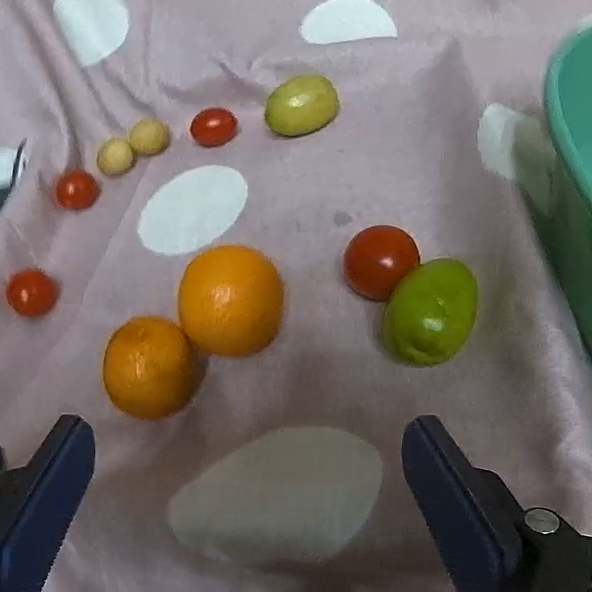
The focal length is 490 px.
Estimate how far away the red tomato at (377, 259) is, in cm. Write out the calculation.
Actual size ≈ 3.2 cm
Edges: (352, 289), (404, 230)
Size in the image = √((404 − 352)² + (289 − 230)²) = 79 px
Depth = focal length × actual size / size in the image = 490 × 3.2 / 79 = 19.8 cm
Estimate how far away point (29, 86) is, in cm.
32.8
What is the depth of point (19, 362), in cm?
24.2
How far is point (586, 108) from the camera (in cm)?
16.0
